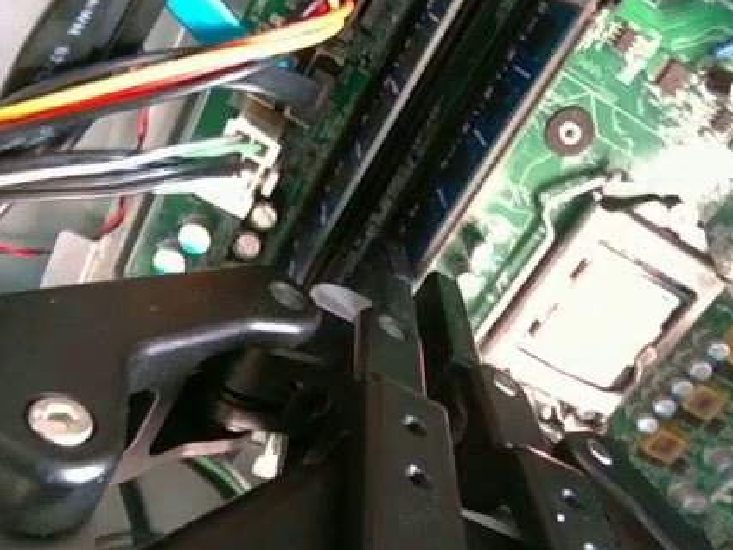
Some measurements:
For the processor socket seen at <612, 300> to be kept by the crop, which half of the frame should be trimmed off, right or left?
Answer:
left
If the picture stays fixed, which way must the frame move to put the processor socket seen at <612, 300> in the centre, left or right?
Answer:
right
